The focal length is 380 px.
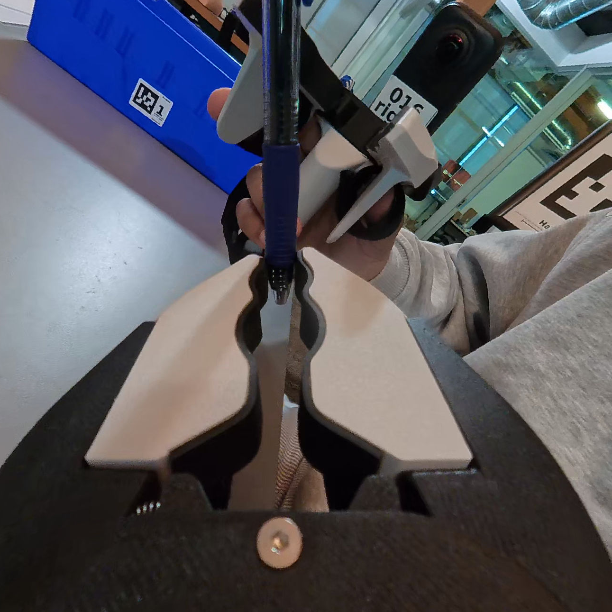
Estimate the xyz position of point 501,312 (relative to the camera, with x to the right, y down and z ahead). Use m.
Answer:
(0.179, 0.003, 0.362)

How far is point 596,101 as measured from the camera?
367.3 cm

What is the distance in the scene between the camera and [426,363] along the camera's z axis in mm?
84

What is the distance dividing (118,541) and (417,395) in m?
0.055

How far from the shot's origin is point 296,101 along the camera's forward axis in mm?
104

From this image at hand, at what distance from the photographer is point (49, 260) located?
0.645 ft

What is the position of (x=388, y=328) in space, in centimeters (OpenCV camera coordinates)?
(2.0, 0.5, 9.3)

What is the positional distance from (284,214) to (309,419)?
67mm

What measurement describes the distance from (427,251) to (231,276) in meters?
0.306

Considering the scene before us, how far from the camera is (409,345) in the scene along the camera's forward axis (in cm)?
8.9

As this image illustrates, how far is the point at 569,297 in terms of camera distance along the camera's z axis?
28.2 cm

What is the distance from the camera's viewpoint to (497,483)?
64 millimetres

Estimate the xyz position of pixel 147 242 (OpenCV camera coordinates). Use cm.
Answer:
(-11.5, -4.7, 26.7)

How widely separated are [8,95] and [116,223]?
0.474ft

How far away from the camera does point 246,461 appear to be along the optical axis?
7.8 cm

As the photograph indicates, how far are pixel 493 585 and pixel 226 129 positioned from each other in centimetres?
18.8

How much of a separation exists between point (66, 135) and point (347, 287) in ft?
1.002

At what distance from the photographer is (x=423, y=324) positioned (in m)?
0.095
